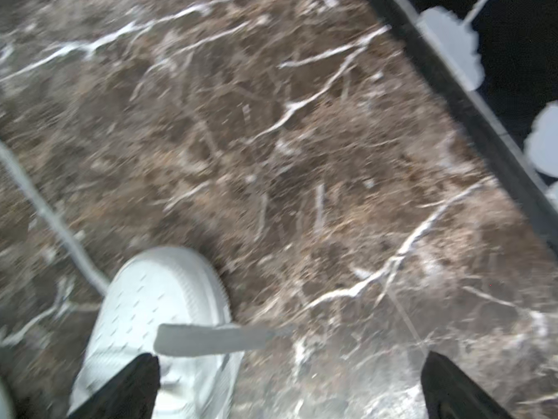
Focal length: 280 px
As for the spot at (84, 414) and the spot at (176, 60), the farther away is the spot at (176, 60).
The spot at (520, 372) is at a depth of 219 millimetres.
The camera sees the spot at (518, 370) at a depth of 219 millimetres.
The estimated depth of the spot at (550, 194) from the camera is 289 millimetres.
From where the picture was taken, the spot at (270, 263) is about 252 millimetres away.
